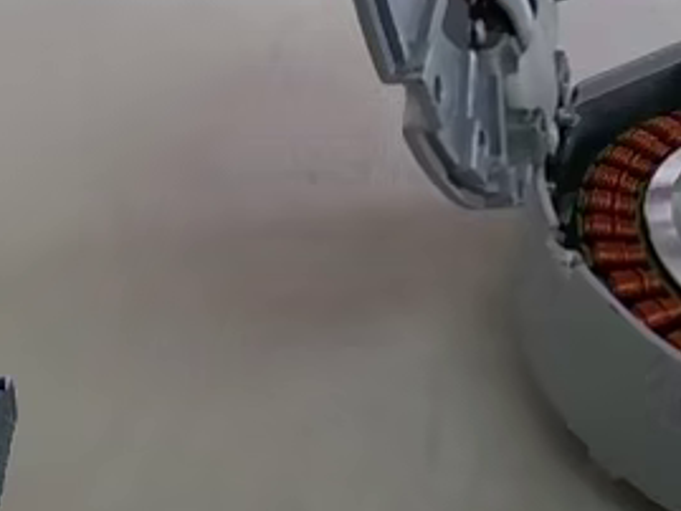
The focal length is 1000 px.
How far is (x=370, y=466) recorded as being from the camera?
5.32 inches

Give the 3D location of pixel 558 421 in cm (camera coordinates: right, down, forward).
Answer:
(3.1, 2.4, 14.2)

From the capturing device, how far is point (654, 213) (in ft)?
0.457

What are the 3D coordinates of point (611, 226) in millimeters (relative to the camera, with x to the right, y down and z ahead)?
(36, -4, 137)

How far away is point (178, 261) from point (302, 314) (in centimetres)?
2.3

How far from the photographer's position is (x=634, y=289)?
12.7 centimetres

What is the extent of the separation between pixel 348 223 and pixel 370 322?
23mm

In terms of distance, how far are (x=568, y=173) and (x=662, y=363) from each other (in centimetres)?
4.5

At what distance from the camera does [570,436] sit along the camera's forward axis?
5.53 inches

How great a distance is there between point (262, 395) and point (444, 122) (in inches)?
2.28

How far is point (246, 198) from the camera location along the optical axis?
0.574 feet

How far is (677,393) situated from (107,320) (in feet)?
0.271

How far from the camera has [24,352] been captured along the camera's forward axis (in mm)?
145

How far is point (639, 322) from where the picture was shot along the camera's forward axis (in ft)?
0.380

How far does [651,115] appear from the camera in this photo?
160 mm

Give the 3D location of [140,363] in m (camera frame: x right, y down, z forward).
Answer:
(-0.030, 0.016, 0.145)

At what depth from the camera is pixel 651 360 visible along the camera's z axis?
0.377 ft
